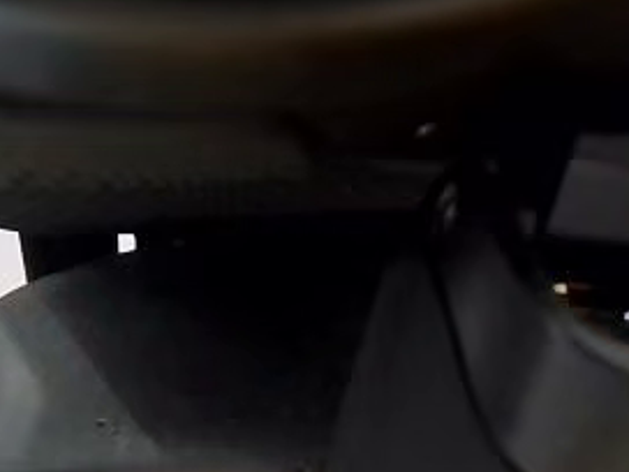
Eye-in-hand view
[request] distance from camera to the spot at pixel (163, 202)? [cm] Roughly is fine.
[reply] 8 centimeters.
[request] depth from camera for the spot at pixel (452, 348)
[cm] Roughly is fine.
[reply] 6 centimeters.
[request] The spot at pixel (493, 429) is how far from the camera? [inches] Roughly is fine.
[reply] 2 inches.
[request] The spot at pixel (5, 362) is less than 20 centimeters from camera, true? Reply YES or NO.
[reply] YES.
